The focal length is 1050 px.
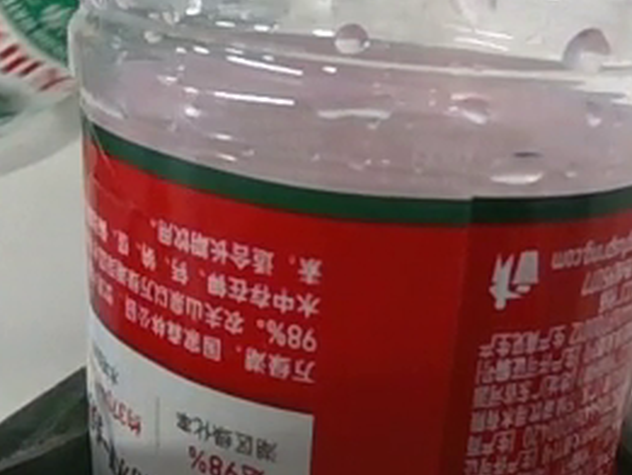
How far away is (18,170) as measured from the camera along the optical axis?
1.231 ft

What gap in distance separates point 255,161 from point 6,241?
1.061 feet

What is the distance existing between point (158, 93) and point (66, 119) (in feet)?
0.949

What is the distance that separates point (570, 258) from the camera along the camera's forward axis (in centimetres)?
7.9

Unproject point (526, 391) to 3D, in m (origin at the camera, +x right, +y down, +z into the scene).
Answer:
(0.017, 0.012, 0.081)

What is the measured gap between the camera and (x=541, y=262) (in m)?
0.078

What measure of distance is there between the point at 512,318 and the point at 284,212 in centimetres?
1.9

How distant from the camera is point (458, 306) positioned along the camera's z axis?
0.077m

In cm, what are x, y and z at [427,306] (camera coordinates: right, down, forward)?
(0.8, 0.5, 7.7)

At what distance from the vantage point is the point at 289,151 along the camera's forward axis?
76mm

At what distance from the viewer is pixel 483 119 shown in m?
0.076

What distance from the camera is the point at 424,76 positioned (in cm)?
7.6

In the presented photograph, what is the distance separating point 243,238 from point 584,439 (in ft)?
0.114

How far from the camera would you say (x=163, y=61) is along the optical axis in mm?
81

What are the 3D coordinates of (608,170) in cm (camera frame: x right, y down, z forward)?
(2.2, -0.5, 7.8)

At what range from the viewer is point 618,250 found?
8.2 cm

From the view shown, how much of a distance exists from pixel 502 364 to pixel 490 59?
2.3 cm
